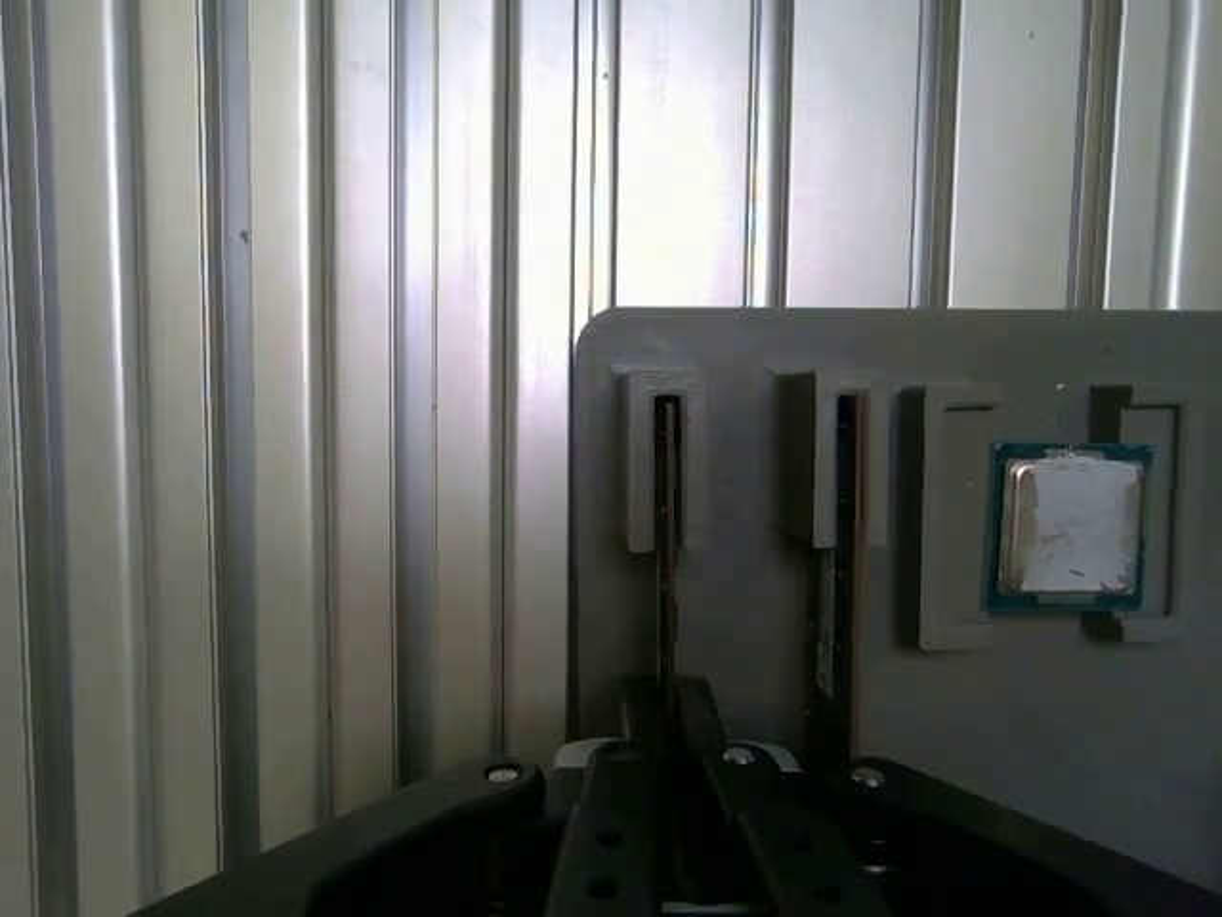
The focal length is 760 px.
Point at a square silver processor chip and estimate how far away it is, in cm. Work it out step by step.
Location: (1072, 505)
Edge pixels: (1067, 594), (1075, 451)
Size in pixels = sqrt((1075 - 1067)**2 + (594 - 451)**2) = 143 px
True size ~ 3.1 cm
Depth = focal length * true size / size in pixels = 760 * 3.1 / 143 = 16.5 cm
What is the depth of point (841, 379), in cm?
14.6
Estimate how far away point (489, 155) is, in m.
0.17
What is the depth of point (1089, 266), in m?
0.18
